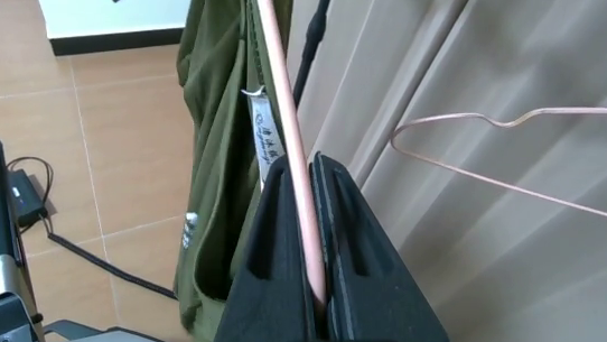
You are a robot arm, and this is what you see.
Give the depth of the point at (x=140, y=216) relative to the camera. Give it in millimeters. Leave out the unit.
1280
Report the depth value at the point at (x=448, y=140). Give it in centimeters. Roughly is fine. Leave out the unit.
85
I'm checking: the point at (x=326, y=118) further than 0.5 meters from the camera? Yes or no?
Yes
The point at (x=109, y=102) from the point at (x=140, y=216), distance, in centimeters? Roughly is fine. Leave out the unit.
62
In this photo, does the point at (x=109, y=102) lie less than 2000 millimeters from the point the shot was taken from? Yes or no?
Yes
